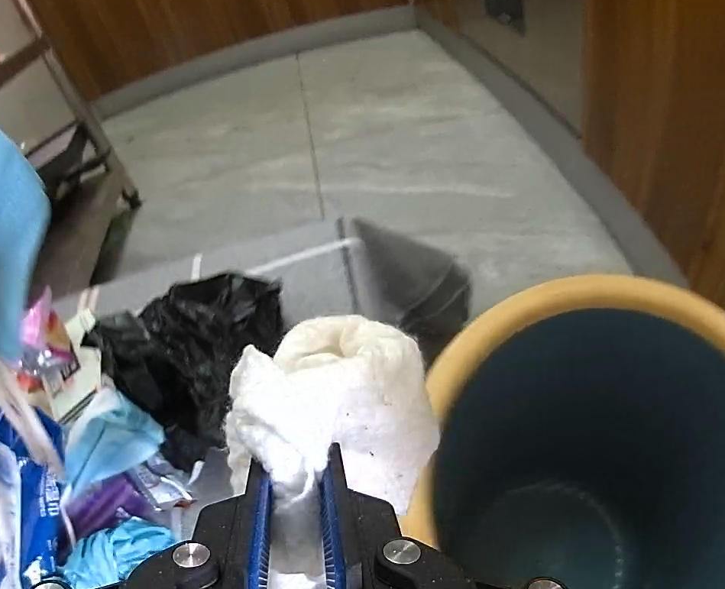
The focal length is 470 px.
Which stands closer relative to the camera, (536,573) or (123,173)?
(536,573)

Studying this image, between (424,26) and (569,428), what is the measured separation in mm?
1454

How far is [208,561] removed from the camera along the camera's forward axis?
6.7 centimetres

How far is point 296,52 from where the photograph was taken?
4.885 feet

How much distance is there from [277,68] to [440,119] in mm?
720

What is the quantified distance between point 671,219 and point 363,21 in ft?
4.368

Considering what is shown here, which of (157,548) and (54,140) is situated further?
(54,140)

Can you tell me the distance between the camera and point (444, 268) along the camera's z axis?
46.3cm

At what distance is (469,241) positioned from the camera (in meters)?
0.706

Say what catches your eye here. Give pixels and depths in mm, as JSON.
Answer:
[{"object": "black bag", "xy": [205, 341], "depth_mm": 260}, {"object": "white crumpled wad", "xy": [344, 379], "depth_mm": 110}]

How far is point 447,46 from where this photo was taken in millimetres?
1239

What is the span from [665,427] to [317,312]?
0.945 feet

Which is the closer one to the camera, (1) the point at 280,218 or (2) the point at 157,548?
(2) the point at 157,548

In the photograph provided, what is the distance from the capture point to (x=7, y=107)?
35.72 inches

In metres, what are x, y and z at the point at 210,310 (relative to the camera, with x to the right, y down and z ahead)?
(-0.090, 0.009, 0.269)

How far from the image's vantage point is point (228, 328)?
0.267 metres

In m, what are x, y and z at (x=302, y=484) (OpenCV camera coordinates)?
(-0.013, 0.042, 0.098)

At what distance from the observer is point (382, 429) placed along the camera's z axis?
0.391 ft
